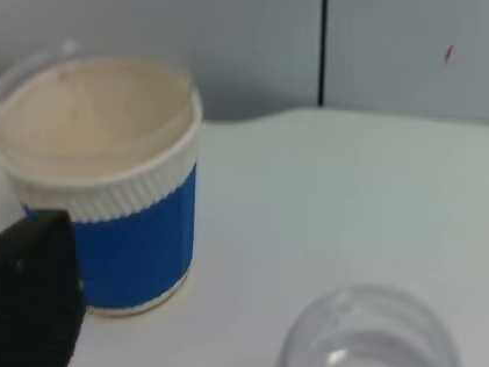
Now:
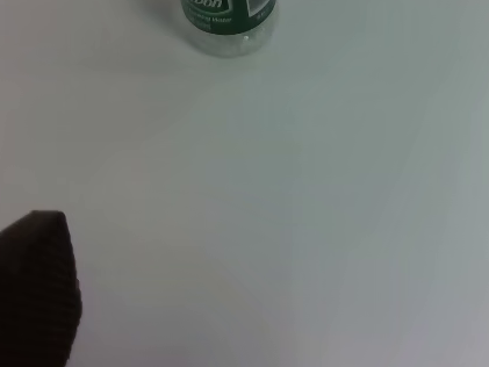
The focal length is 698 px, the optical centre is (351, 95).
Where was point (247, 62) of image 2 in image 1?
out of view
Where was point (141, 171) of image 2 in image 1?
out of view
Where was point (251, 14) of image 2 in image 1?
out of view
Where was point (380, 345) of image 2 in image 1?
out of view
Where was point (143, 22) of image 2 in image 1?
out of view
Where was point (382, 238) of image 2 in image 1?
out of view
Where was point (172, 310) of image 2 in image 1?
out of view
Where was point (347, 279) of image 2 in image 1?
out of view
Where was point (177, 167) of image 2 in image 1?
out of view
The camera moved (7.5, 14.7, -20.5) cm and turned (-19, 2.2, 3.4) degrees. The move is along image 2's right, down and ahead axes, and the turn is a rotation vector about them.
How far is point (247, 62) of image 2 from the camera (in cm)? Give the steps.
In image 1: out of view, so can't triangulate
Depth ≈ 44.8 cm
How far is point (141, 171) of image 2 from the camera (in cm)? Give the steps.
In image 1: out of view, so can't triangulate
Depth ≈ 39.8 cm
